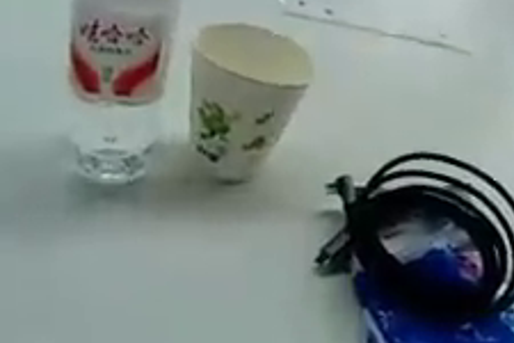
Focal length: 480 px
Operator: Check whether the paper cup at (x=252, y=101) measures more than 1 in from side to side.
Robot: yes
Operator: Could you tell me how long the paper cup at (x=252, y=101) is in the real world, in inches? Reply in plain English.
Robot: It measures roughly 3.7 in.
